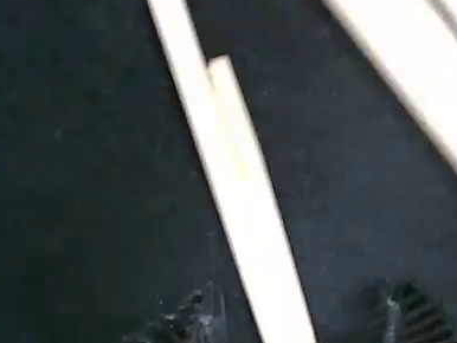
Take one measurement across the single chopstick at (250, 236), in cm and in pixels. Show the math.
Physical span ≈ 1.3 cm
Edges: (229, 244), (283, 226)
Apparent span = √((283 - 229)² + (244 - 226)²) = 57 px
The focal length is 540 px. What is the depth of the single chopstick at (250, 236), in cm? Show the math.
Distance from the camera = focal length × physical span / apparent span = 540 × 1.3 / 57 = 12.3 cm
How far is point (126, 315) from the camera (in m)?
0.125
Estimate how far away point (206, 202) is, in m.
0.115
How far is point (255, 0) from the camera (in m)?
0.099
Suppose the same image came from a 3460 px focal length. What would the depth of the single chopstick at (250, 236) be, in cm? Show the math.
Distance from the camera = focal length × physical span / apparent span = 3460 × 1.3 / 57 = 78.9 cm
